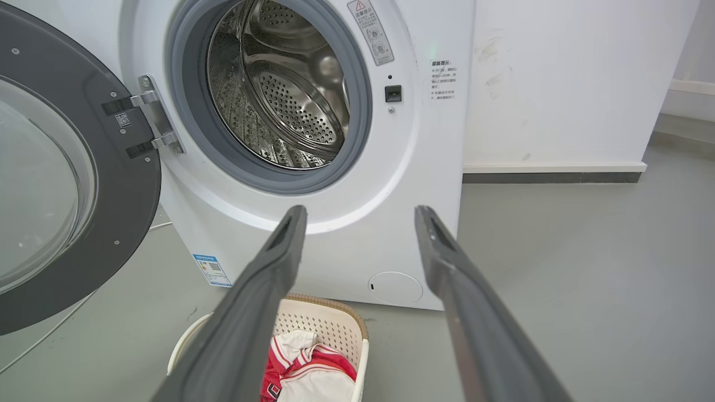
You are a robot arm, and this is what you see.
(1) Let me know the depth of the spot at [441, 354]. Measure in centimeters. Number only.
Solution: 54.5
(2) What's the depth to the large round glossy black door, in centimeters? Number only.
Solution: 45.9
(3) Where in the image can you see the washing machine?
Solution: [424, 139]
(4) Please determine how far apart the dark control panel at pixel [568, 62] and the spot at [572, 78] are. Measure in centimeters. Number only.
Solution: Not visible.
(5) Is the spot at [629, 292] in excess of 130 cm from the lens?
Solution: No.
